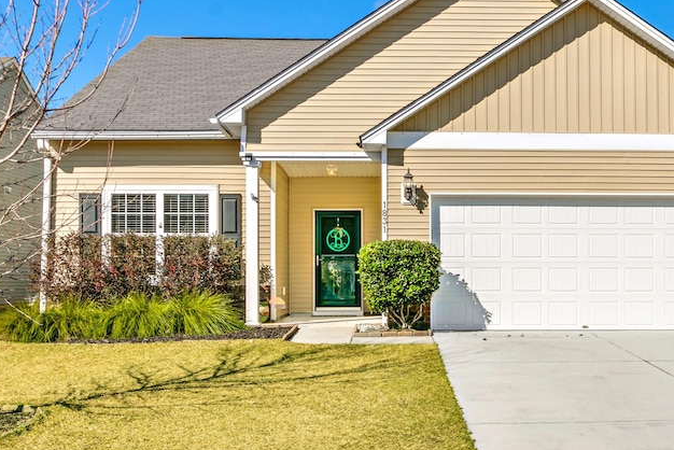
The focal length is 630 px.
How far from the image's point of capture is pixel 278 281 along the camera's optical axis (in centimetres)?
1154

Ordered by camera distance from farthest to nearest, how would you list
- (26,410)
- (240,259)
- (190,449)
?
(240,259)
(26,410)
(190,449)

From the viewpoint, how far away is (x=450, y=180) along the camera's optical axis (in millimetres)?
9754

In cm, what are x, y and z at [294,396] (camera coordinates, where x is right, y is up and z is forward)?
(-38, -156, 566)

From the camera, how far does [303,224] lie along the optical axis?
12.8 meters

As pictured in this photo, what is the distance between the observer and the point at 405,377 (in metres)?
6.32

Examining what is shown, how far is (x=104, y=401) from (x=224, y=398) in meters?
1.03

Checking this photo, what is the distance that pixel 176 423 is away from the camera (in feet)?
16.2

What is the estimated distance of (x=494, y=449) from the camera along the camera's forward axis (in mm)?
4068

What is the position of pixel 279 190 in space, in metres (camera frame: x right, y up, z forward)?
(-1.02, 0.62, 11.78)

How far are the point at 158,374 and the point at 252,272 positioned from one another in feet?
13.2

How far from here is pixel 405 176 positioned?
9.76 metres

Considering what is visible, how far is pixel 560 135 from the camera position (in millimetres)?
9623

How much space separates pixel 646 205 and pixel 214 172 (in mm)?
7524

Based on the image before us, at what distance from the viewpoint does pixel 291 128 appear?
11026mm

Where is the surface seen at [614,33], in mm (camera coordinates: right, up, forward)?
(4336, 2994, 9560)

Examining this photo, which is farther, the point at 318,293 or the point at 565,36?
the point at 318,293

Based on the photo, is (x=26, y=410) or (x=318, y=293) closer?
(x=26, y=410)

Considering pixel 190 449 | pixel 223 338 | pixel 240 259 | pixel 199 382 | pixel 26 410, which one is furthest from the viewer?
pixel 240 259

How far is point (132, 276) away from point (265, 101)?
11.9 feet

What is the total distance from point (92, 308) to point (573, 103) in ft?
26.5

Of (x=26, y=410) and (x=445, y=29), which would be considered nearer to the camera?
(x=26, y=410)

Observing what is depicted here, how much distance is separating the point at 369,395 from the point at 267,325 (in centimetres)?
520
